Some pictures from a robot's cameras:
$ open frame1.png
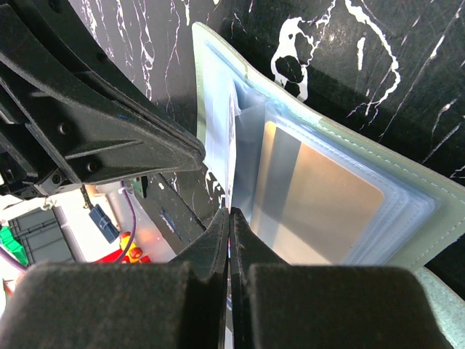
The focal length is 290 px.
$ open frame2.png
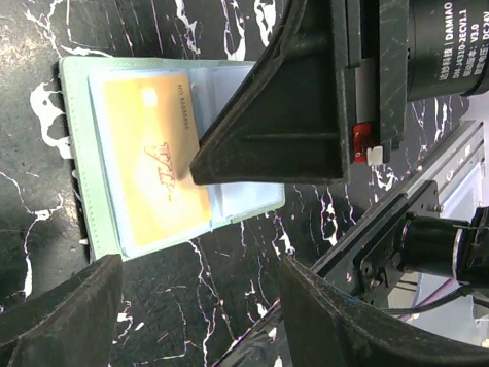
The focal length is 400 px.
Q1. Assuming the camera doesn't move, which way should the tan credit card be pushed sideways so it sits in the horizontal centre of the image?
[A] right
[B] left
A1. [A] right

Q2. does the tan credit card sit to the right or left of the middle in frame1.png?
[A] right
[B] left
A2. [A] right

